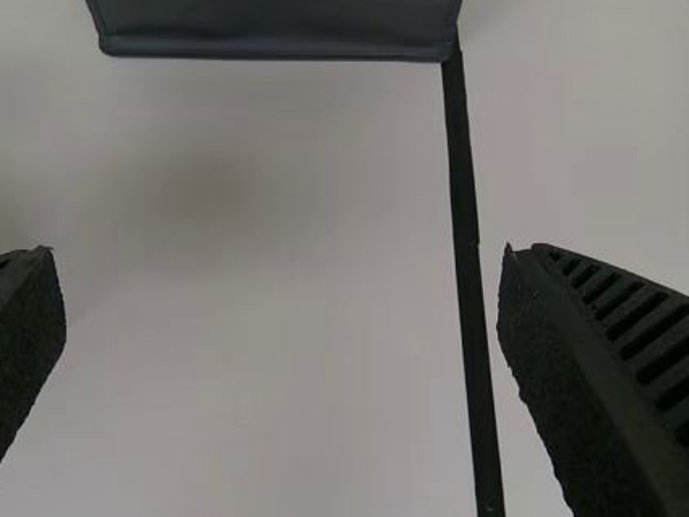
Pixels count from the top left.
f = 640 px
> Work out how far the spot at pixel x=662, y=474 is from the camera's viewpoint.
approx. 2.7in
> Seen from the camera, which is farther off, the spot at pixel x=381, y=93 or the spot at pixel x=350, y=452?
the spot at pixel x=381, y=93
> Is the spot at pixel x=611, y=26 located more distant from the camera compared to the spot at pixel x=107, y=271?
yes
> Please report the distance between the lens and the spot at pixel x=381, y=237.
approx. 18.6in
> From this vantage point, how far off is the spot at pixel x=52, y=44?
approx. 20.7in
